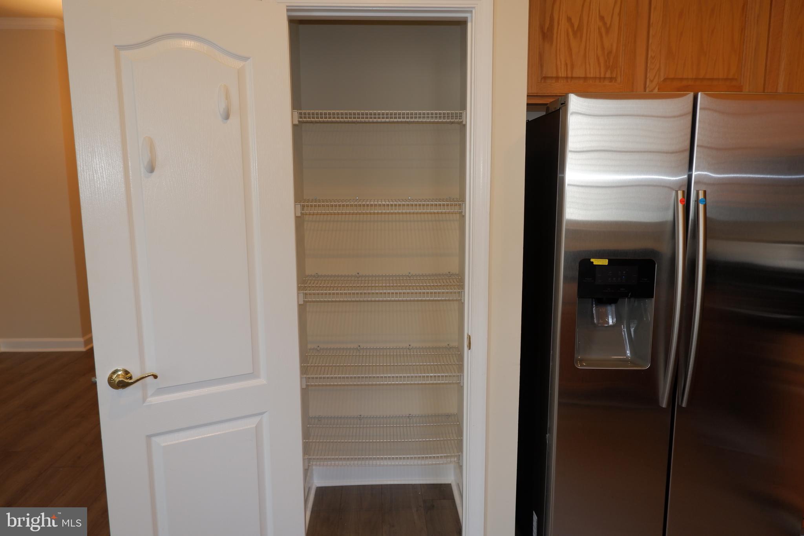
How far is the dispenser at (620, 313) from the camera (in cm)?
187.2
